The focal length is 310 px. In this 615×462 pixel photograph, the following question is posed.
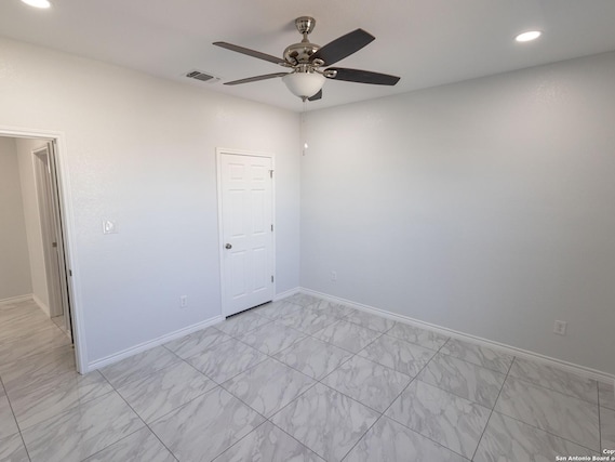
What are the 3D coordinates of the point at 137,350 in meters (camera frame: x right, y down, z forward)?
(-1.69, 1.19, 3.06)

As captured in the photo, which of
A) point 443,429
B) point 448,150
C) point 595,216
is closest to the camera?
point 443,429

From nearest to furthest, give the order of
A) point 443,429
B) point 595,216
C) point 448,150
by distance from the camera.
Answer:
point 443,429 → point 595,216 → point 448,150

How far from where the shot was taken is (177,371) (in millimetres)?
2778

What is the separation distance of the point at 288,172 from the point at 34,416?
3.55 meters

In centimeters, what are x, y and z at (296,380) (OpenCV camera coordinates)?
(-10, 129, 267)

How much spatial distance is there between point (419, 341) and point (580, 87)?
8.82 feet

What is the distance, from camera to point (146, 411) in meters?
2.28

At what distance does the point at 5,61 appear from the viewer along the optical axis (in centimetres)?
217

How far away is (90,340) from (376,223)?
3.21 metres

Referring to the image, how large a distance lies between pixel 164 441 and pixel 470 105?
12.4 ft

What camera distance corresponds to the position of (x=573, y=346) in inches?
109

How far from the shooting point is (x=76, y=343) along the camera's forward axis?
8.79ft

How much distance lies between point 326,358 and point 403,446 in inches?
43.1

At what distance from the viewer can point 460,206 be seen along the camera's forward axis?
323 centimetres

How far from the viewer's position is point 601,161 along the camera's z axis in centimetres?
253

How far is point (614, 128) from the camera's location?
247cm

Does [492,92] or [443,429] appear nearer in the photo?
[443,429]

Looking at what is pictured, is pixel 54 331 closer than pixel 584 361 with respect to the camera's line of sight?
No

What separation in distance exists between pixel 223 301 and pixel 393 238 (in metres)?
2.22

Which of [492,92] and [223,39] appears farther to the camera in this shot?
[492,92]

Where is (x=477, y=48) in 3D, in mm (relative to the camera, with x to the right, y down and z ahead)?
(1269, -1368, 2340)

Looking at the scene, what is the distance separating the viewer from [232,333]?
3496 millimetres
